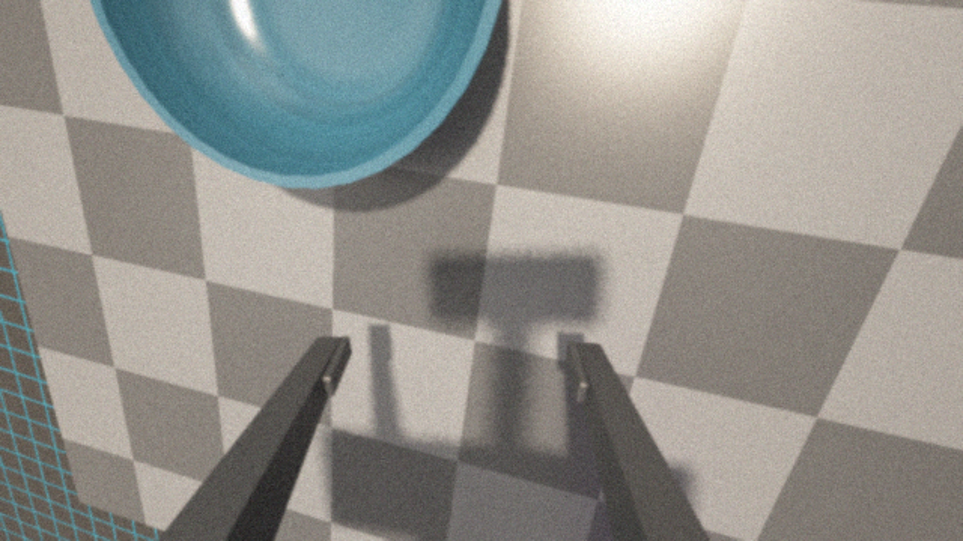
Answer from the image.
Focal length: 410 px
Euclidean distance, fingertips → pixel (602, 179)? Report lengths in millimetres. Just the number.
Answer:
64
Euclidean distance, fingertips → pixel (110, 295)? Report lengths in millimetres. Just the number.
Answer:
167
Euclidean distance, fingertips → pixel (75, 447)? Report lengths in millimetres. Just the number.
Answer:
243
